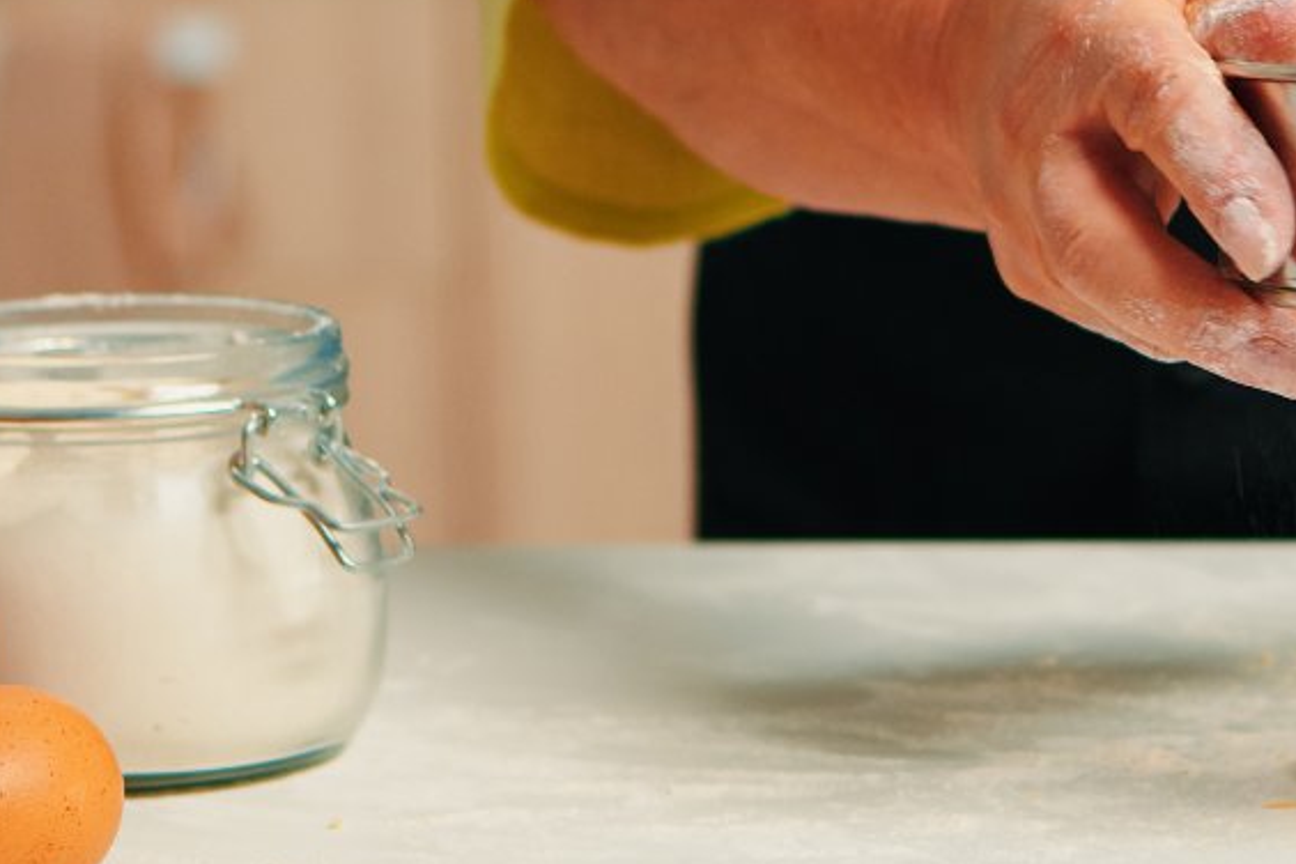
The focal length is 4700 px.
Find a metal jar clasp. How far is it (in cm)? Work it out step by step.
Location: (359, 476)
Endpoints: (249, 414), (412, 557)
Apparent size = sqrt((412 - 249)**2 + (557 - 414)**2) = 217 px
Real size ~ 5.7 cm
Distance from the camera = focal length * real size / apparent size = 4700 * 5.7 / 217 = 123.5 cm
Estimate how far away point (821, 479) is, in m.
1.644
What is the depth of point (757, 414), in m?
1.654
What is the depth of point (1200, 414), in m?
1.532
